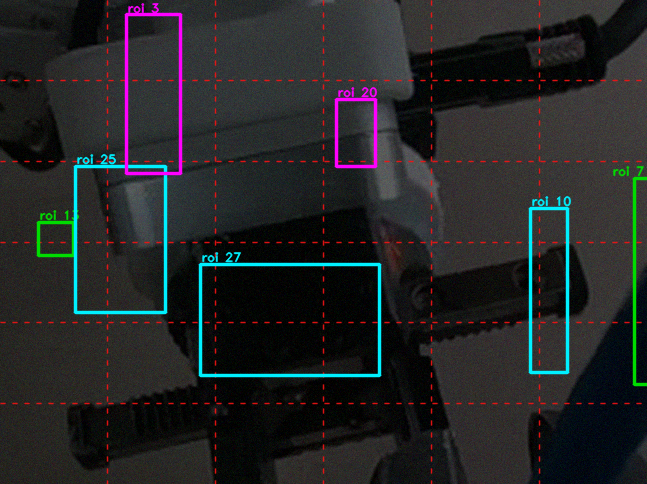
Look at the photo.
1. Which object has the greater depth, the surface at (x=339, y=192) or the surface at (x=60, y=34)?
surface at (x=60, y=34)
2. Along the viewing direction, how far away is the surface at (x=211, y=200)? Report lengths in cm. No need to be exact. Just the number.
16
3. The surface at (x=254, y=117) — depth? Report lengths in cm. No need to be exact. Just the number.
15
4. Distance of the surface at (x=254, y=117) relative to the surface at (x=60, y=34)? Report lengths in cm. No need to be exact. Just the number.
8
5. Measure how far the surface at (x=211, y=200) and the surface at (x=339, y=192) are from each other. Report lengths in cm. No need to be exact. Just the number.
2
